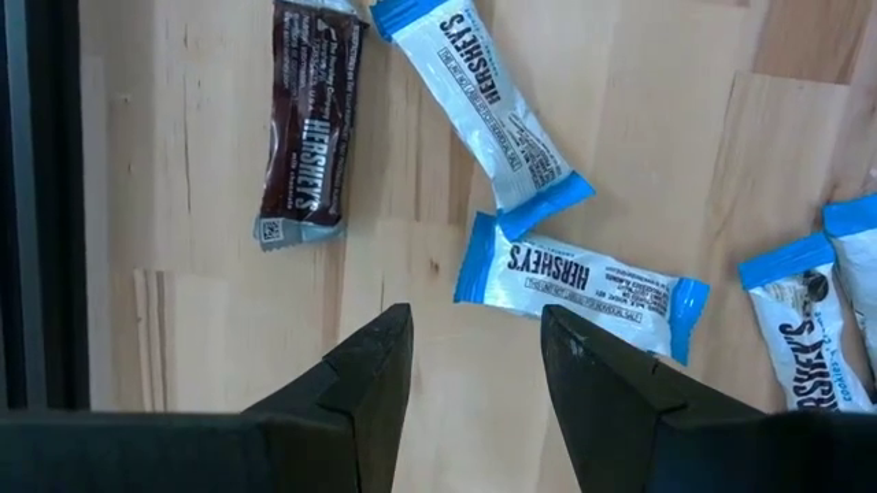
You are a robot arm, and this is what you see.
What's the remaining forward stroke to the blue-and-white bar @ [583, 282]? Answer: 0.047 m
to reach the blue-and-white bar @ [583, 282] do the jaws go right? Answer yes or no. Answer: yes
